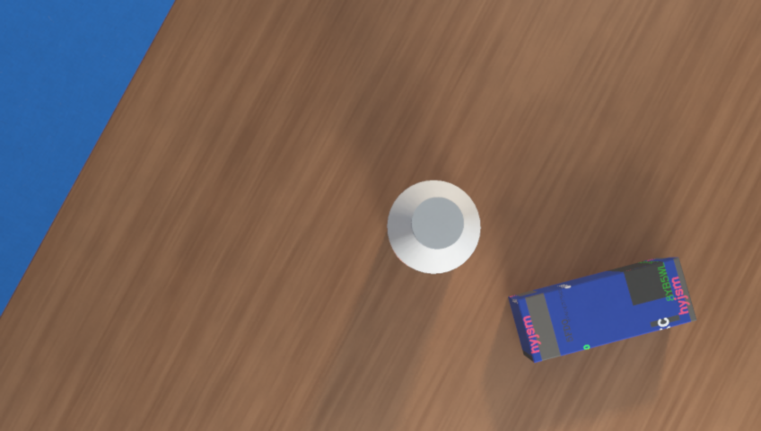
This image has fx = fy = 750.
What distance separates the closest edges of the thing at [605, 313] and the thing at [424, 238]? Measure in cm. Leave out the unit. 5.0
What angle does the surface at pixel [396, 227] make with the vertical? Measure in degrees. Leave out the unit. 28
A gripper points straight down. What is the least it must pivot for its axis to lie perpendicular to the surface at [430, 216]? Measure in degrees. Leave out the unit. 0
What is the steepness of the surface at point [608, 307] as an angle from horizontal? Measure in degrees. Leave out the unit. 0
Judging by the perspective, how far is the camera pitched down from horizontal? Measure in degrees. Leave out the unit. 86
